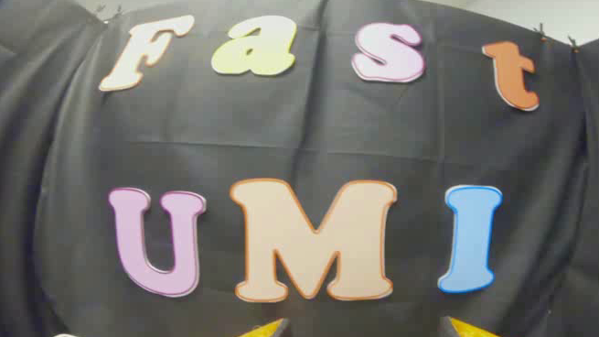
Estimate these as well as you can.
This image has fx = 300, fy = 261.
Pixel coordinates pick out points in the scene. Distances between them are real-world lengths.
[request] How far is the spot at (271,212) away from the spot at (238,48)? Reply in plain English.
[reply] 49.5 cm or so.
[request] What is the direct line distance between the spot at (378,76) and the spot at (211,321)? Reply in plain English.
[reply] My estimate is 78.6 cm.
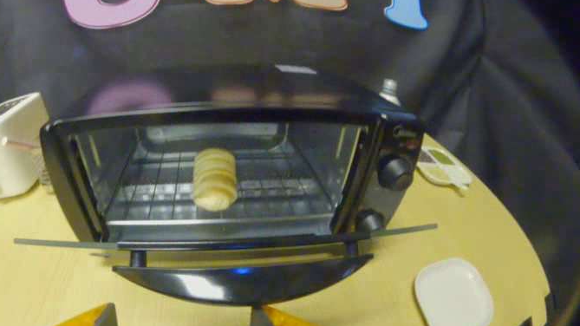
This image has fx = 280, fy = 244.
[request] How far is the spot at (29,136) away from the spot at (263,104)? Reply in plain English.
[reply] 44.5 cm or so.
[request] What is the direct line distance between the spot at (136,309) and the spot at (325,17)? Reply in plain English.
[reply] My estimate is 75.8 cm.
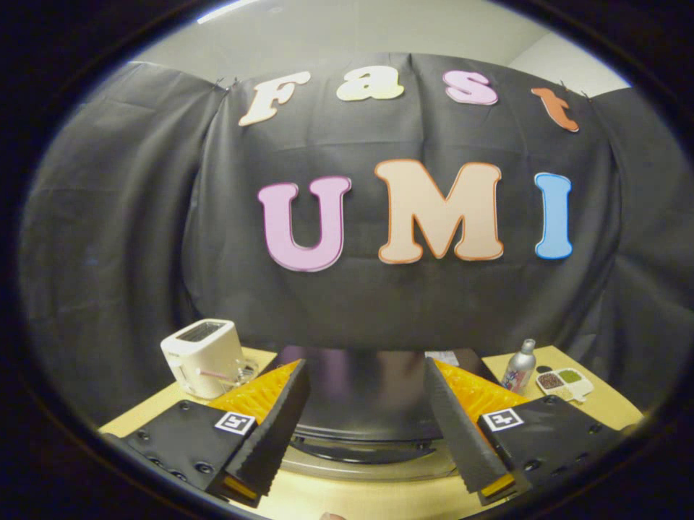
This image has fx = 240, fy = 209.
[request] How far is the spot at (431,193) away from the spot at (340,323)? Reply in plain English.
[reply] 48.5 cm or so.
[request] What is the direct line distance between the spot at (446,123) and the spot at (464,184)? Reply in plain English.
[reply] My estimate is 23.8 cm.
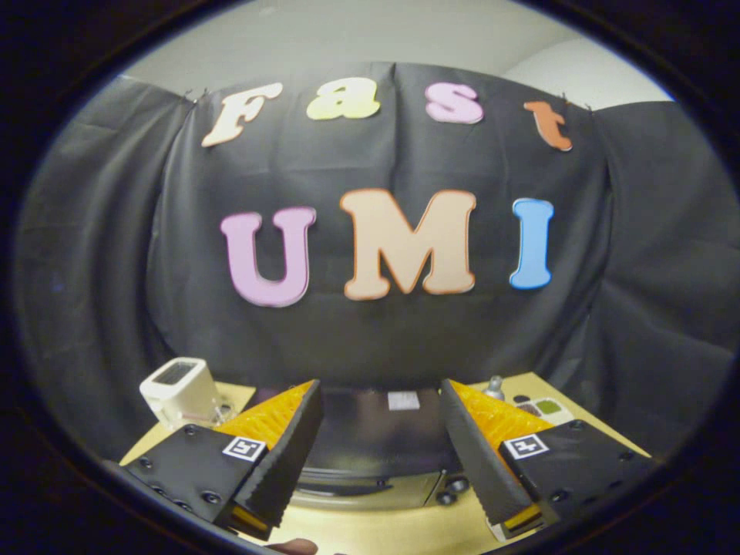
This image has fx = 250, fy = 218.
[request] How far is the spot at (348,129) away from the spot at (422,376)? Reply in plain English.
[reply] 85.5 cm or so.
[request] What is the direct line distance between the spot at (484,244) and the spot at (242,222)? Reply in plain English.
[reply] My estimate is 67.8 cm.
